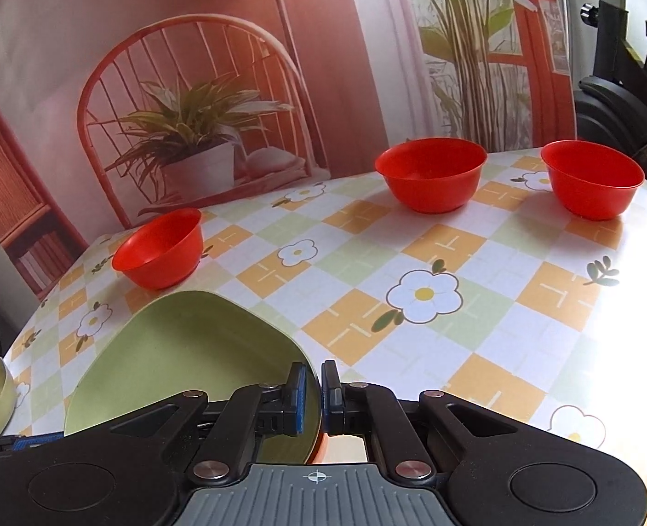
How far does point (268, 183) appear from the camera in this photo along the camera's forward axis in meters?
0.63

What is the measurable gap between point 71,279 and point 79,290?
83mm

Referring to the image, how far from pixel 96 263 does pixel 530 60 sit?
0.87 metres

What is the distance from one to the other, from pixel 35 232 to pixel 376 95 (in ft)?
2.58

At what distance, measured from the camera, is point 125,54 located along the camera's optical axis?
1.426ft

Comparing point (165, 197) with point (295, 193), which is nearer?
point (295, 193)

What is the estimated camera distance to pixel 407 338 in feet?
0.77

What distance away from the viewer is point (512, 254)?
0.27m

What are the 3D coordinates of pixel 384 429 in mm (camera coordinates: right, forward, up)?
(14, 69, -37)

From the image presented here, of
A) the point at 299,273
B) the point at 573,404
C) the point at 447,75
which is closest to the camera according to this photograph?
the point at 573,404

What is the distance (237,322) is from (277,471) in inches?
5.28

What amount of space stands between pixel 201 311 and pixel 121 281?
0.31 metres

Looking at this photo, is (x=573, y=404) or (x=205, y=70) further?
(x=205, y=70)

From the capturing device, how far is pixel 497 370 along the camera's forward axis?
0.19 m

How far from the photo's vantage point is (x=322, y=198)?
44.3 cm

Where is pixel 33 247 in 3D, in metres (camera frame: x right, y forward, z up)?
(-0.689, 0.607, 0.053)

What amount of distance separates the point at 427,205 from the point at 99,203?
2.096 ft

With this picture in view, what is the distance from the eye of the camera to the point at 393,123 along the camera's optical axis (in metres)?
0.58

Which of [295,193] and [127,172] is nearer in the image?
[295,193]

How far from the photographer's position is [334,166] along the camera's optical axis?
62.8cm

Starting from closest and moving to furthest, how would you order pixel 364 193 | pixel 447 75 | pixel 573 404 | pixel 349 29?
1. pixel 573 404
2. pixel 364 193
3. pixel 349 29
4. pixel 447 75

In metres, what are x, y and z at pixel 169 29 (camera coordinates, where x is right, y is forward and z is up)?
(-0.244, 0.427, 0.386)

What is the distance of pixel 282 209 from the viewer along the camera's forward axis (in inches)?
17.61
